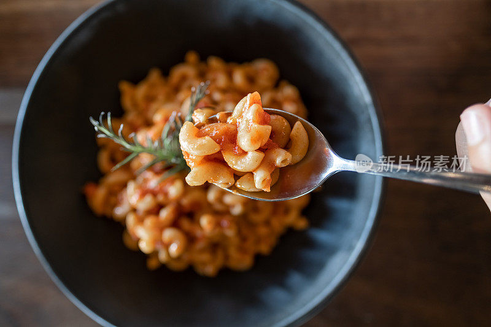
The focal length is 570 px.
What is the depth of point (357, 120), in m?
0.310
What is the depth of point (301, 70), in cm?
33.6
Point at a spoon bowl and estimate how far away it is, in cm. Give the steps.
Pixel: (301, 170)
Edges: (266, 200), (325, 138)
Span in pixels = √((325 − 266)² + (200 − 138)²) = 86 px
Actual span ≈ 4.0 cm
Distance from the camera = focal length × actual span ÷ span in pixels = 570 × 4.0 ÷ 86 = 26.5 cm
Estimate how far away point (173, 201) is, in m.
0.321
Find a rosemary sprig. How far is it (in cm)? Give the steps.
Pixel: (158, 146)
Edges: (97, 136), (205, 94)
Span in pixels = √((205 − 97)² + (136 − 94)²) = 116 px
Actual span ≈ 6.2 cm
Distance from the camera = focal length × actual span ÷ span in pixels = 570 × 6.2 ÷ 116 = 30.5 cm
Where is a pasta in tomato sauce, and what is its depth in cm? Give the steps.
Pixel: (205, 206)
Edges: (174, 269), (222, 61)
Span in pixels = √((222 − 174)² + (269 − 61)²) = 213 px
Actual span ≈ 12.6 cm
Distance from the camera = focal length × actual span ÷ span in pixels = 570 × 12.6 ÷ 213 = 33.7 cm
